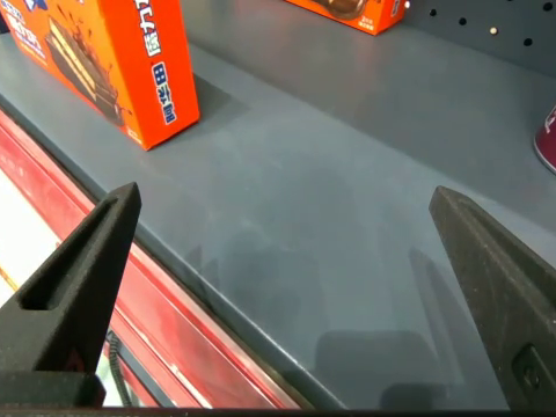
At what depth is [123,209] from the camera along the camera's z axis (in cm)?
10.7

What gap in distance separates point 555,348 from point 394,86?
257 mm

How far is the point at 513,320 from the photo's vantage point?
0.281 feet

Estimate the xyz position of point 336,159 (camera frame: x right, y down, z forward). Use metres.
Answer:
(0.037, -0.031, 0.240)

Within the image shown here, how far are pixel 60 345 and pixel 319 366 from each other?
0.114 meters

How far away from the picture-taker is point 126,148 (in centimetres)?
24.1

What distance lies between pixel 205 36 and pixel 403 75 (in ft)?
0.585

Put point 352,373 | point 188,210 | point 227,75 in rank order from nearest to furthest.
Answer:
point 352,373 → point 188,210 → point 227,75

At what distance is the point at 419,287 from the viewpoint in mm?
182

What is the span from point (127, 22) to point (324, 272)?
16.0 cm

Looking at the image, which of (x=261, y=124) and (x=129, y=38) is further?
(x=261, y=124)

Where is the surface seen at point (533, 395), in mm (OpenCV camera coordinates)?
(53, 39, 80)

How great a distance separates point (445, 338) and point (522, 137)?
168 mm

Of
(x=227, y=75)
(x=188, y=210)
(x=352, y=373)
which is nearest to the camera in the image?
(x=352, y=373)

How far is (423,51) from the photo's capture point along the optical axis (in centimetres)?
33.2

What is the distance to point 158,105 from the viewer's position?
228 millimetres

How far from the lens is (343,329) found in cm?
16.9

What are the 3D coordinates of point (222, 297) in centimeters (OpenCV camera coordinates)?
(-2.6, 4.2, 17.8)

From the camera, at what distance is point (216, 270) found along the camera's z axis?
18.7cm

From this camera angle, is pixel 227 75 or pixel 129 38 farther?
pixel 227 75

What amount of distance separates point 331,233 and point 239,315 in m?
0.067

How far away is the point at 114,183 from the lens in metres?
0.220
